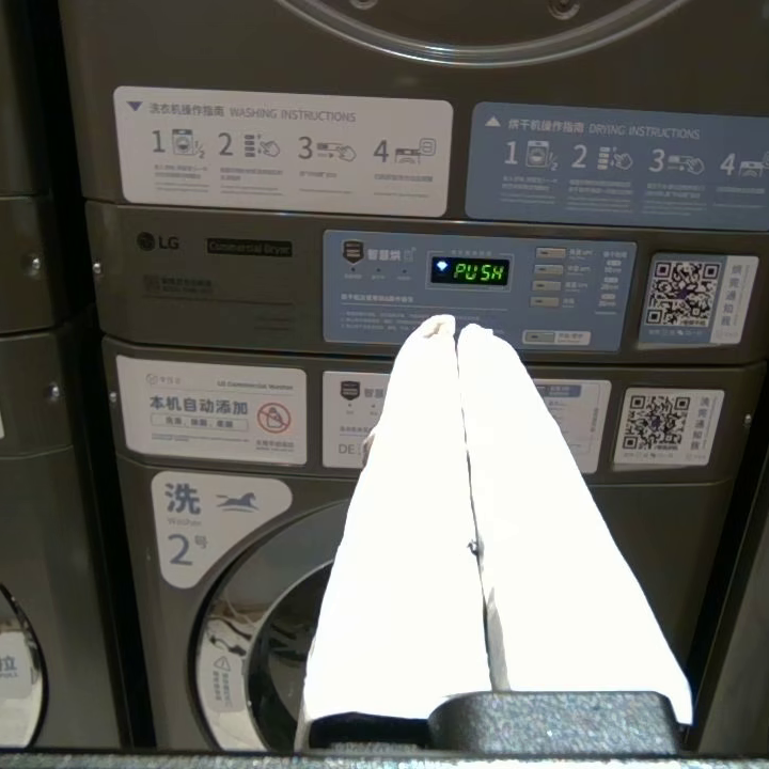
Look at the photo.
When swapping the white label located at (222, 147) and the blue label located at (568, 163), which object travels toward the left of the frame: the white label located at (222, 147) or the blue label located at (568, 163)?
the blue label
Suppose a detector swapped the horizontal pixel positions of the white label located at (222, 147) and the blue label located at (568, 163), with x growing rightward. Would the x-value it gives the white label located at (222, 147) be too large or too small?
too large
